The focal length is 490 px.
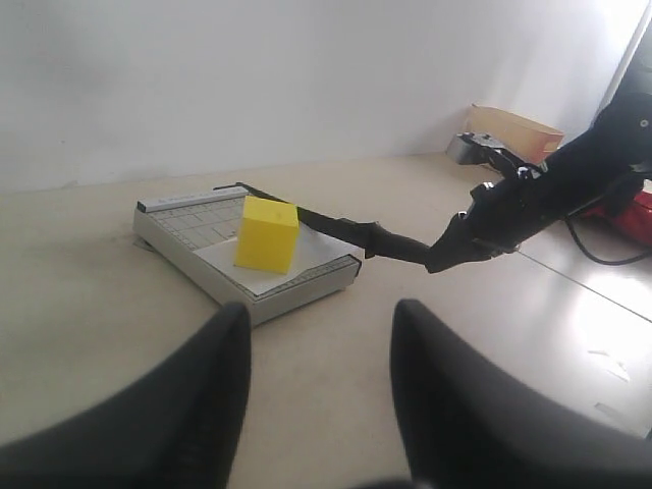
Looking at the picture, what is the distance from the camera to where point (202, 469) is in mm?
86

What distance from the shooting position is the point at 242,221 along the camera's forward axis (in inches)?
20.17

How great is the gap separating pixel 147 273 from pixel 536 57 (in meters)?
1.491

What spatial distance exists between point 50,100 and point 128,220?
0.172 m

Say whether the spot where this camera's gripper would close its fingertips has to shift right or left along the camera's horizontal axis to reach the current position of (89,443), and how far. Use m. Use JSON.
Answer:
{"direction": "left", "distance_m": 0.026}

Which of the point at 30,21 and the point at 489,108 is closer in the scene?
the point at 30,21

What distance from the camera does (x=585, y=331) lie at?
0.683 meters

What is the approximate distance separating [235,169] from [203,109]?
144mm

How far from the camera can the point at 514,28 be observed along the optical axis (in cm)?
137.6

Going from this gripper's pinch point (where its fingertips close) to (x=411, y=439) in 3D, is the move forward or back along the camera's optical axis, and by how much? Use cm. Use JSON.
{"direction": "back", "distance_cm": 1.8}

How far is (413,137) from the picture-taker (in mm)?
1276

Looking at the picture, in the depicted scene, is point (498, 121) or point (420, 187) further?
point (498, 121)

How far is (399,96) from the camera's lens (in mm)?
1144

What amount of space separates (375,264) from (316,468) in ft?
1.160

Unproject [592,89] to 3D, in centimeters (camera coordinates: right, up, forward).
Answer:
(115.6, 56.3, 209.7)

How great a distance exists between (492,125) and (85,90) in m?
1.104

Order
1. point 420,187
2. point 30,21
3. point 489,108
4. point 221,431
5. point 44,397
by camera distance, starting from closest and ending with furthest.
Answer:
point 221,431 → point 44,397 → point 30,21 → point 420,187 → point 489,108

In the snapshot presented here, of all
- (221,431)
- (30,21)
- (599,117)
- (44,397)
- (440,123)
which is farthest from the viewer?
(440,123)

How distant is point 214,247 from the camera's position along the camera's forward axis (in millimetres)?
561

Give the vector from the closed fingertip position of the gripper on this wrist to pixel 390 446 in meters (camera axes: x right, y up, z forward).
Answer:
(0.061, -0.162, 0.299)

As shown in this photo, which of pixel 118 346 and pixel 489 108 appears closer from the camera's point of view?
pixel 118 346

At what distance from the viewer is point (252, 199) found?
1.826 feet

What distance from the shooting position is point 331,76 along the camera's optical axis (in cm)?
94.8

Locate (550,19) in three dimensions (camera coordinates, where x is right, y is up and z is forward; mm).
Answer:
(703, 615, 1506)

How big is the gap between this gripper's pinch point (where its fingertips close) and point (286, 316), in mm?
429

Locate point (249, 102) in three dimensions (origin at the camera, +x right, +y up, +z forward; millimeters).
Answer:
(-119, 204, 834)

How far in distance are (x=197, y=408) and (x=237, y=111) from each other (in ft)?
2.576
